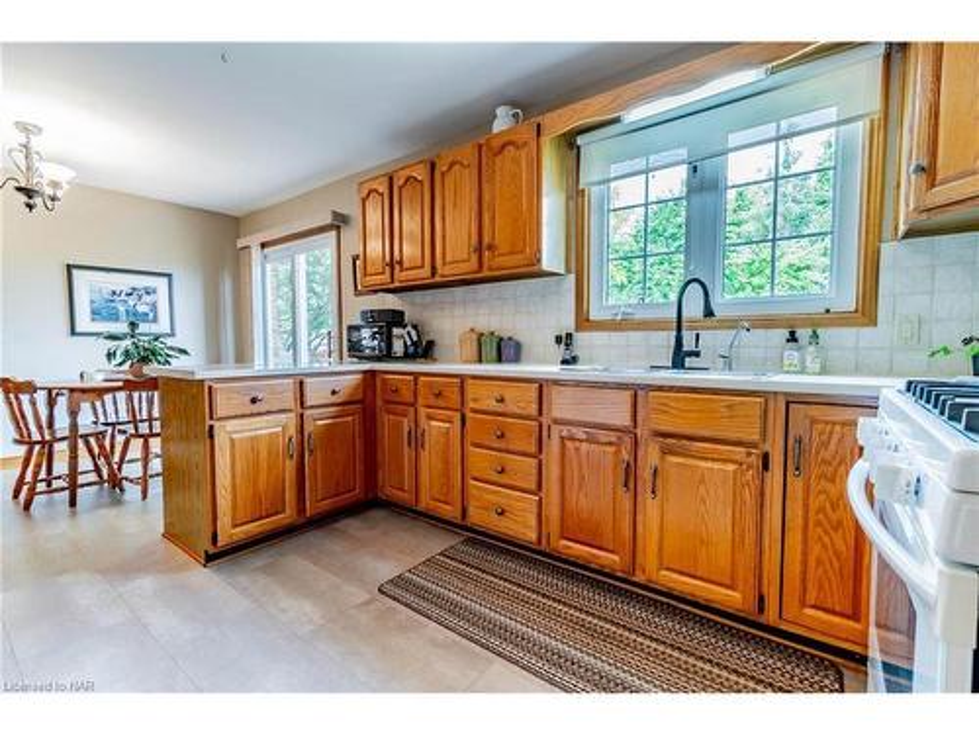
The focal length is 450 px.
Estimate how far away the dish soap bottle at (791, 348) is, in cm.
182.7
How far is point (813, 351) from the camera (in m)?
1.788
